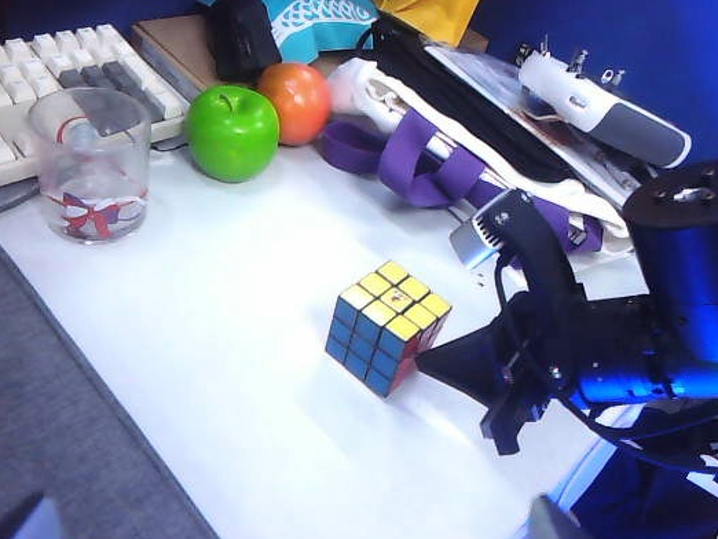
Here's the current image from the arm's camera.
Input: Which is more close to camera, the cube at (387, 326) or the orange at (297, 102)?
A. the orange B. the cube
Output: B
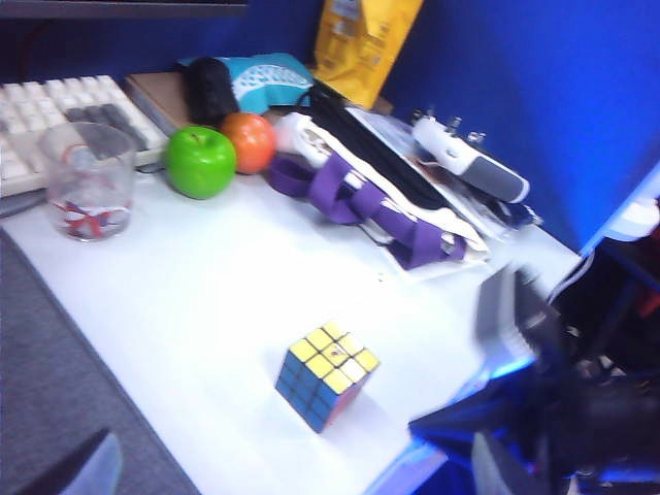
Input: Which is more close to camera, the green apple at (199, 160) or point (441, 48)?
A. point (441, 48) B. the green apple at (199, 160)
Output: B
